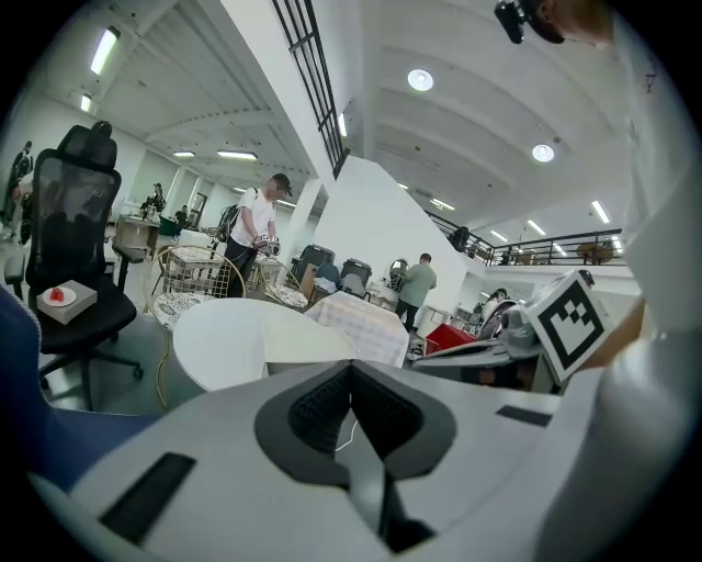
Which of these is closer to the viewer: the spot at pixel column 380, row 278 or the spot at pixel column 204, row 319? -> The spot at pixel column 204, row 319.
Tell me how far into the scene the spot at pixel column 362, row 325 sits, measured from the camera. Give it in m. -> The camera is 1.03m from the spot at pixel column 362, row 325.
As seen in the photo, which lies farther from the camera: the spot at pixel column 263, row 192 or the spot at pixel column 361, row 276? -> Probably the spot at pixel column 361, row 276.
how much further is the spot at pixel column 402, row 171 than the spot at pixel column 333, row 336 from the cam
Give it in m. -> Depth difference is 5.89m.
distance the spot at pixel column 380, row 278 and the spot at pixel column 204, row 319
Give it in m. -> Around 3.66m.
